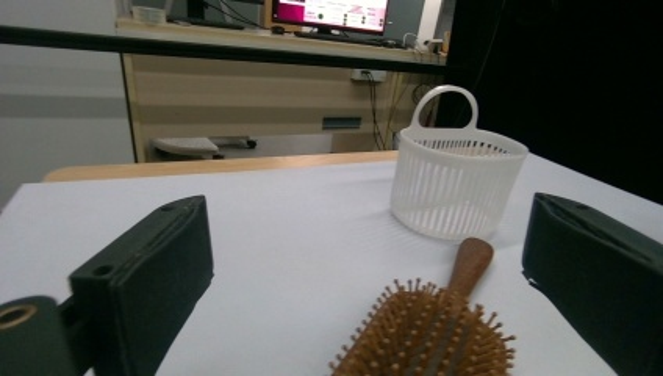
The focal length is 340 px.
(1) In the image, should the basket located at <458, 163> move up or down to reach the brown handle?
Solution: down
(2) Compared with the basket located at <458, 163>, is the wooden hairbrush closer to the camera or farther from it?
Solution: closer
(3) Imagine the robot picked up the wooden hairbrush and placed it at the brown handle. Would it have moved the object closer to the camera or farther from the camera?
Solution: farther
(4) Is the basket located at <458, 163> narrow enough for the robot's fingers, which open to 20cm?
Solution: yes
